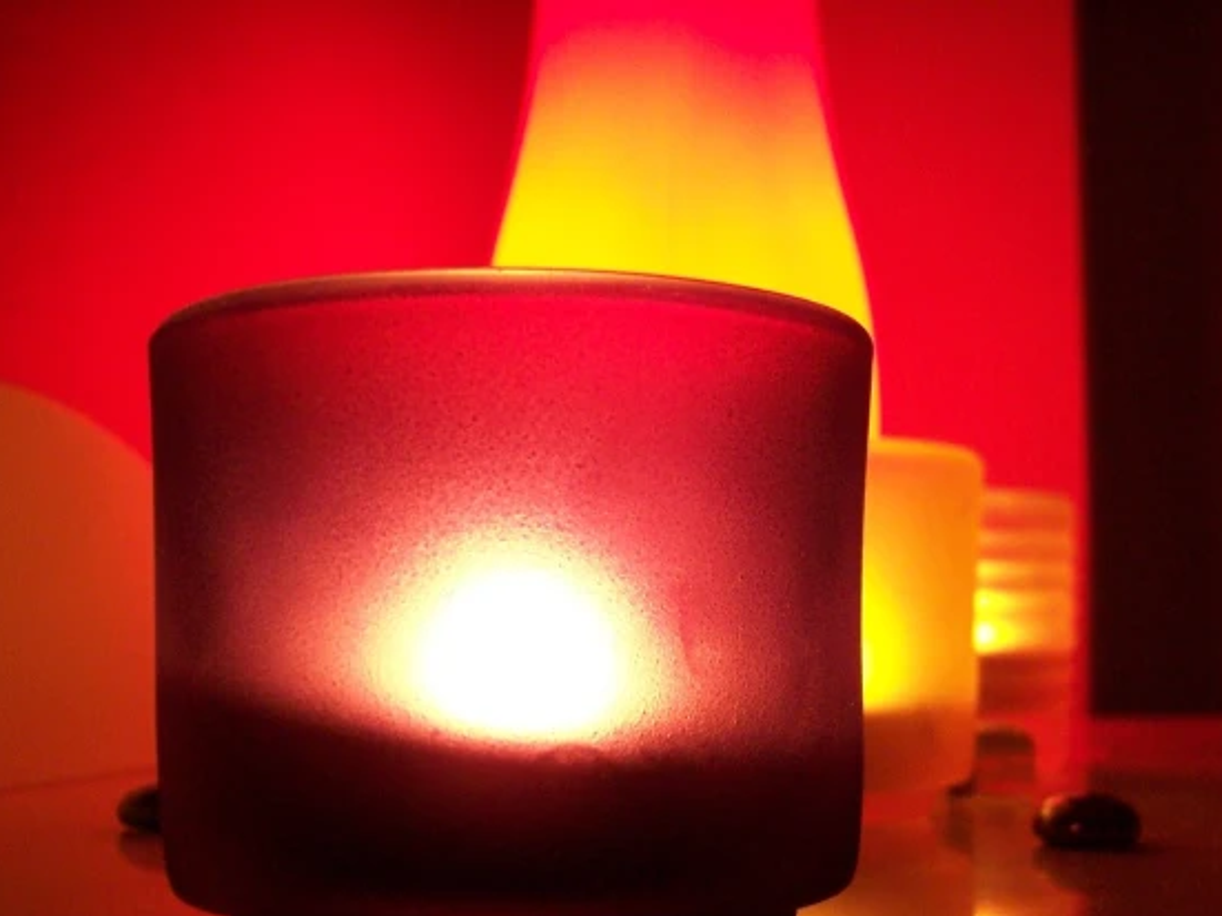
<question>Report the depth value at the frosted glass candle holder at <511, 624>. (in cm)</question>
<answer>Looking through the camera, the frosted glass candle holder at <511, 624> is about 26.7 cm away.</answer>
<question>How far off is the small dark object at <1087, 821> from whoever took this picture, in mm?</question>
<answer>The estimated depth of the small dark object at <1087, 821> from the camera is 407 mm.</answer>
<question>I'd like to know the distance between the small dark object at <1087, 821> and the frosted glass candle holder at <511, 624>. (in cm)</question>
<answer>The Euclidean distance from the small dark object at <1087, 821> to the frosted glass candle holder at <511, 624> measures 16.9 cm.</answer>
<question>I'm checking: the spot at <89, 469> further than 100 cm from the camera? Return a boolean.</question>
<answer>false</answer>
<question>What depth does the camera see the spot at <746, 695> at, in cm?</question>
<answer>Measured from the camera, the spot at <746, 695> is 27.8 cm away.</answer>
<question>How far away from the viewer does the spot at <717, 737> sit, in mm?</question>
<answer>The camera sees the spot at <717, 737> at a depth of 275 mm.</answer>
